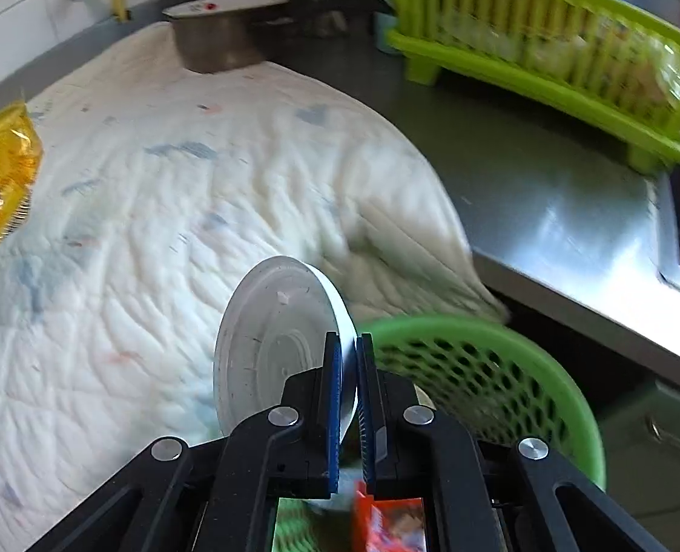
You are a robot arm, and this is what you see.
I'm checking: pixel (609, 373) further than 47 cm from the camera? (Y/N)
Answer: N.
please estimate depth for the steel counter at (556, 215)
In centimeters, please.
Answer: About 27.8 cm.
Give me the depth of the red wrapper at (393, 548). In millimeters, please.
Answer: About 248 mm from the camera.
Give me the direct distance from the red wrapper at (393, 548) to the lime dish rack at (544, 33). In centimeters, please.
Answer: Somewhere around 50.1 cm.
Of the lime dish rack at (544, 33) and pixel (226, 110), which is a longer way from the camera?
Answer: Pixel (226, 110), I'd say.
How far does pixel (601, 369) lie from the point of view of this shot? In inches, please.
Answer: Its depth is about 11.0 in.
